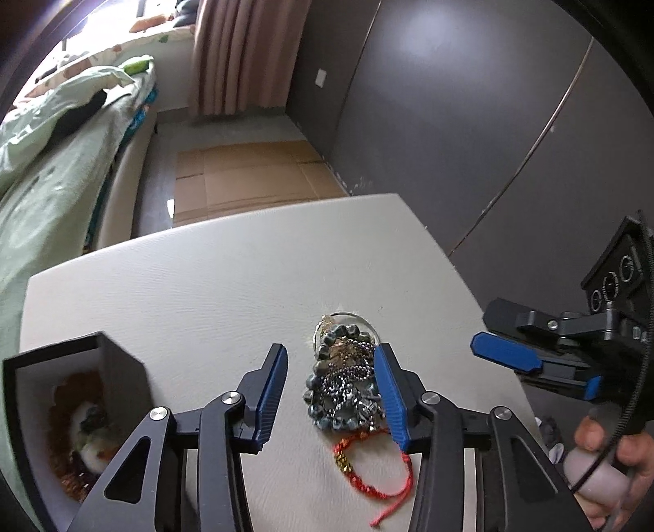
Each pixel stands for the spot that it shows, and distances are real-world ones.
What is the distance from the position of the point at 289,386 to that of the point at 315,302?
2.48 inches

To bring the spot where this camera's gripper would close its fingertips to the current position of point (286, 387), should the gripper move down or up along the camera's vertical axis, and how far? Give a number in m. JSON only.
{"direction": "down", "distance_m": 0.029}

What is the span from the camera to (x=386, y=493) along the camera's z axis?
0.116 m

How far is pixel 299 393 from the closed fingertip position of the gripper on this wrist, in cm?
3.9

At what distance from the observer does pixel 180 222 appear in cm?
70.5

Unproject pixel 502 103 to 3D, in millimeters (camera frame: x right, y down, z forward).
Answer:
(373, -387, 333)

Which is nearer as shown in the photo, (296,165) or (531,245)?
(531,245)

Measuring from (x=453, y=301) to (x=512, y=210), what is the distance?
0.387m

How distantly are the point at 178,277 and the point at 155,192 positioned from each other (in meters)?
0.882

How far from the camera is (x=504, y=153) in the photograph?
0.386 metres

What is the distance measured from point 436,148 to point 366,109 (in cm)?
34.4

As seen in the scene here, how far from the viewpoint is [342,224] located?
8.98 inches

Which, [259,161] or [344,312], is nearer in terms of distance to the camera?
[344,312]

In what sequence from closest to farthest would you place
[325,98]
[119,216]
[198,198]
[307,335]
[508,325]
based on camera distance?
1. [508,325]
2. [307,335]
3. [119,216]
4. [198,198]
5. [325,98]

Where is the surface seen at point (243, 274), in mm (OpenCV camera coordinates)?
(-63, -7, 178)

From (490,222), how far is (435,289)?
0.404 meters

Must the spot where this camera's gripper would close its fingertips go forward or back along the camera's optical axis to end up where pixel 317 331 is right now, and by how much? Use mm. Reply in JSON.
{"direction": "forward", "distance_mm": 38}

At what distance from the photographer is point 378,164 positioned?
0.762 meters

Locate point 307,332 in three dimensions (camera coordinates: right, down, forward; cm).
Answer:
(-1.4, 3.2, 16.8)

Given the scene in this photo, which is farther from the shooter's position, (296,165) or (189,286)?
(296,165)

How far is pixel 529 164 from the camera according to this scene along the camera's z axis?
0.342 m

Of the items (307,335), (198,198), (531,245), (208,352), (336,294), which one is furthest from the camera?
(198,198)

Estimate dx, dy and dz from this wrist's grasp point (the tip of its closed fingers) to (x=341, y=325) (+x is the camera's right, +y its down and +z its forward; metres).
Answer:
(0.009, -0.009, 0.029)

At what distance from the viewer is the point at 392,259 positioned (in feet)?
0.719

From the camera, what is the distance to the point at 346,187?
3.172ft

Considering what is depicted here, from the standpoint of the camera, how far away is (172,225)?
0.692 m

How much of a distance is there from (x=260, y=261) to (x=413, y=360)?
13.7cm
